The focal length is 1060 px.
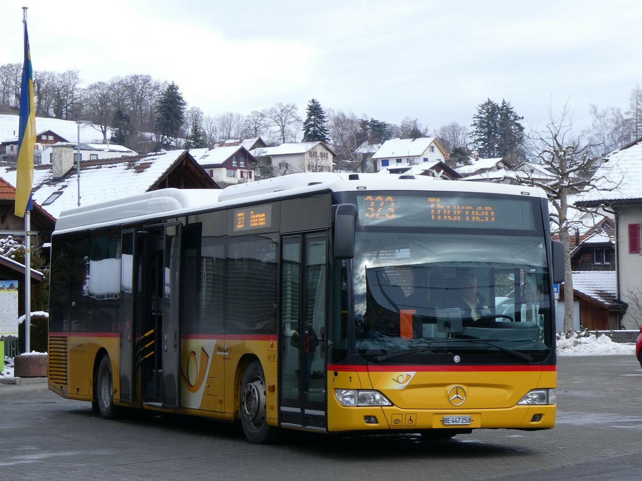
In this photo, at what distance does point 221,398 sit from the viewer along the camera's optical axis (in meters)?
12.7

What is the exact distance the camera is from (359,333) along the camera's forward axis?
10.4 metres

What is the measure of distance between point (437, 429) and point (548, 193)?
32.6m

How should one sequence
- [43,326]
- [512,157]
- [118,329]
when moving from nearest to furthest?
[118,329]
[43,326]
[512,157]

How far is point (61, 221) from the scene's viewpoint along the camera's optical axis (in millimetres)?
18714

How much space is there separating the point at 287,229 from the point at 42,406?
9484mm

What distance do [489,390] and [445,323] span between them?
2.76ft

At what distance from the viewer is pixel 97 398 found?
55.2ft

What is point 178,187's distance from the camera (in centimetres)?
5316

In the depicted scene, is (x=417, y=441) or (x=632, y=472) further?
(x=417, y=441)

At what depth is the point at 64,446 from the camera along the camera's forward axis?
1244cm

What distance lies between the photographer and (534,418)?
35.8 feet

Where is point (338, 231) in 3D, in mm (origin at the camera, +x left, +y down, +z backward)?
(-166, -88, -10157)

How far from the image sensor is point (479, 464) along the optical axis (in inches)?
409

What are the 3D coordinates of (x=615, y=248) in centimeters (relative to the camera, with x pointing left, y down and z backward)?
(-1321, 34, -4778)

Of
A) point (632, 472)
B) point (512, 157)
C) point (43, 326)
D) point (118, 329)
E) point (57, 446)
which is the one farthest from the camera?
point (512, 157)

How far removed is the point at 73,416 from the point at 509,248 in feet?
28.8

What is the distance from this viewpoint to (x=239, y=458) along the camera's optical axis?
35.9ft

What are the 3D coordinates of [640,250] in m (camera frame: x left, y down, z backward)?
(-13.95, 0.43, -46.47)

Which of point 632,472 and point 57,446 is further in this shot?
point 57,446

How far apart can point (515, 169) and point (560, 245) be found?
33658 millimetres

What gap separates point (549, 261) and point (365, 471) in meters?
3.08

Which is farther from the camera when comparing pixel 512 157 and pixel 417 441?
pixel 512 157
